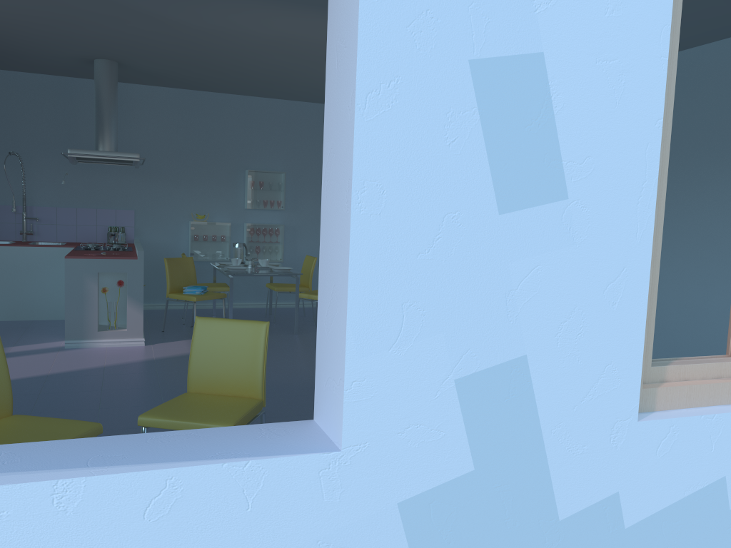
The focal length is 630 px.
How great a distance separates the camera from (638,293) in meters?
1.50

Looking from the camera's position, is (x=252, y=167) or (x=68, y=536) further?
(x=252, y=167)

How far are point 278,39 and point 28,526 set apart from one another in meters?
4.43

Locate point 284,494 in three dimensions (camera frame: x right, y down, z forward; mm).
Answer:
(-158, 429, 1232)

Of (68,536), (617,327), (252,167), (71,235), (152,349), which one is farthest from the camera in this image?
(252,167)

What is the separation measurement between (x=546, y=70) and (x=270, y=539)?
1111 mm

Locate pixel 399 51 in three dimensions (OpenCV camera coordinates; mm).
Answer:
(66, -430, 1223)

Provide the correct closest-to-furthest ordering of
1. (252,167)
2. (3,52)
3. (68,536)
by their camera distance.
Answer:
1. (68,536)
2. (3,52)
3. (252,167)

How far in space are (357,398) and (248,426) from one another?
283 mm

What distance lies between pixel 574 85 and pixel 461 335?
59 cm

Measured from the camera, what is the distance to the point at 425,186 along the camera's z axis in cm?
127

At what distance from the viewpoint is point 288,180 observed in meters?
7.65

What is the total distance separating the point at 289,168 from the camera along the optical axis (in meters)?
7.64

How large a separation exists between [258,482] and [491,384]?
1.74 ft

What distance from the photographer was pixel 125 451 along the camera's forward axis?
1221 mm

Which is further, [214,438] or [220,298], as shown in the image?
[220,298]

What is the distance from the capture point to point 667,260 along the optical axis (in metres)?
4.59

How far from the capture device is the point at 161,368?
182 inches

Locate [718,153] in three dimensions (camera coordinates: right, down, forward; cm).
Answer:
(241, -82, 431)

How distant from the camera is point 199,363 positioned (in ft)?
9.16

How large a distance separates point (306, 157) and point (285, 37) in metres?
2.91

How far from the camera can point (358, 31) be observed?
1.19 m

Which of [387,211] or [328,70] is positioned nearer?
[387,211]
